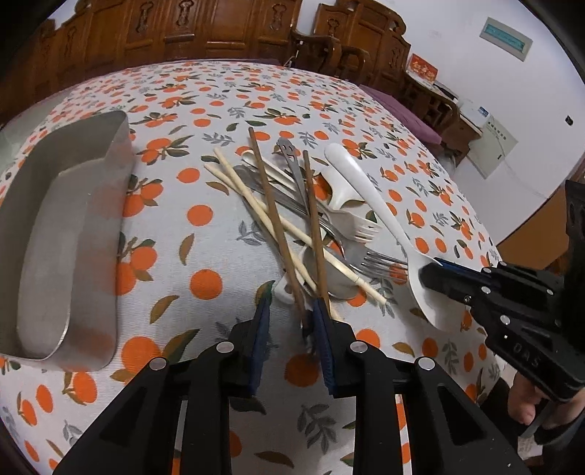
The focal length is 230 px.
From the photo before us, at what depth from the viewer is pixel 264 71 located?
1.352 ft

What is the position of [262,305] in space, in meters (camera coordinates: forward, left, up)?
(0.113, 0.015, -0.029)

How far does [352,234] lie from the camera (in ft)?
0.602

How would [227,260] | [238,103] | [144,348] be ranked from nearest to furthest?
1. [144,348]
2. [227,260]
3. [238,103]

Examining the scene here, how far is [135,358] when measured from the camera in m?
0.097

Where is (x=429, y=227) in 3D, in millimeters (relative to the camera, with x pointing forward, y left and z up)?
(238, -169, 26)

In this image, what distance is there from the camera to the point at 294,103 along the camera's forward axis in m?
0.322

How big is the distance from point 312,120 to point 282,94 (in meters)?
0.106

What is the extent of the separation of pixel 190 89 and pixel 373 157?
32.1 centimetres

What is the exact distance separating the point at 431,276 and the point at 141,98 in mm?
448

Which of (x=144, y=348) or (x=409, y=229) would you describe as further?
(x=409, y=229)

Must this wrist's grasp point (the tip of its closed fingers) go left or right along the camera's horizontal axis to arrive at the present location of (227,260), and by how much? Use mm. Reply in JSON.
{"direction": "left", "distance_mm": 43}

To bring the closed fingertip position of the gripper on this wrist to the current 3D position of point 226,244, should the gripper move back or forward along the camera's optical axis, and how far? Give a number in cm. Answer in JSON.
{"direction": "forward", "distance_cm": 2.4}

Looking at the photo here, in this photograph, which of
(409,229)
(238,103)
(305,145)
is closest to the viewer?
(409,229)

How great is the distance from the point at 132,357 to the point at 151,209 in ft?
0.365

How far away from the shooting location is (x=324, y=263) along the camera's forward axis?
157mm

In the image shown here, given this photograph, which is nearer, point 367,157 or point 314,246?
point 314,246

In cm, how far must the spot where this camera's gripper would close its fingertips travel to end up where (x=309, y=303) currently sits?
2.1

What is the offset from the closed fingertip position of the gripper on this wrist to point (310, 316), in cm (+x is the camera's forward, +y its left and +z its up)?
(1.0, -1.2, -0.9)

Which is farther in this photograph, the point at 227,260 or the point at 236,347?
the point at 227,260

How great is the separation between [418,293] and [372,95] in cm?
113.6

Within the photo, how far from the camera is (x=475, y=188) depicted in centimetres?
122.2

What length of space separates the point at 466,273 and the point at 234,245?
0.162 meters

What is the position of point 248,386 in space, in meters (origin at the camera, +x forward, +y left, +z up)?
(0.065, 0.015, -0.046)

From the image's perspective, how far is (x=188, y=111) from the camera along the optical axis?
24.0 centimetres

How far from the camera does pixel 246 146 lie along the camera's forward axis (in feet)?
0.727

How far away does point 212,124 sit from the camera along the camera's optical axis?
0.233 metres
